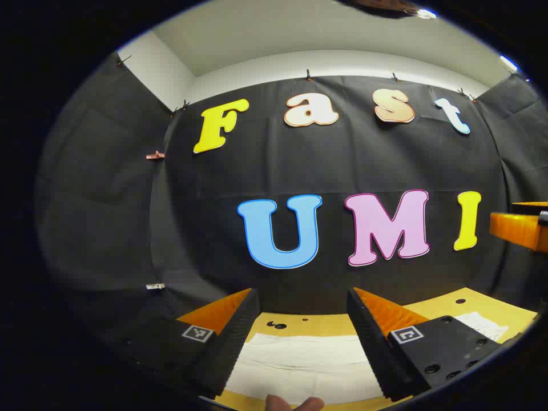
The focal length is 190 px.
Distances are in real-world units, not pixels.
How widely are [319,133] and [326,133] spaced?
0.027 meters

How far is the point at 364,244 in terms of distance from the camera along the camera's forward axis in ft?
1.873

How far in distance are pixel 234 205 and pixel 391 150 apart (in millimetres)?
663

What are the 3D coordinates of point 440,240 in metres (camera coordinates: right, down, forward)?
(0.656, 0.162, 0.492)

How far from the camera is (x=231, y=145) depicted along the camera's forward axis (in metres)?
0.725

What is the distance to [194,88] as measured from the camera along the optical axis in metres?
0.850

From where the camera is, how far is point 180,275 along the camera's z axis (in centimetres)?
71.8

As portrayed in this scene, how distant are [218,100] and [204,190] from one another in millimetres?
544

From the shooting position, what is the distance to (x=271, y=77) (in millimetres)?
764

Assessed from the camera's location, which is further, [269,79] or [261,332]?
[269,79]

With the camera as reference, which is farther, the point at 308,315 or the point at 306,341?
the point at 308,315

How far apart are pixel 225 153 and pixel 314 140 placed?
14.49 inches

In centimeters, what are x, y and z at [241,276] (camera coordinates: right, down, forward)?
(-13.9, 31.8, 67.6)

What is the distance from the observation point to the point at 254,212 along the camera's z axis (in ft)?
2.196

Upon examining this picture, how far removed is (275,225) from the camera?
653mm

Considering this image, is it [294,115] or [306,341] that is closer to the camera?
[306,341]

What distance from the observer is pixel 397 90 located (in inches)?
22.46
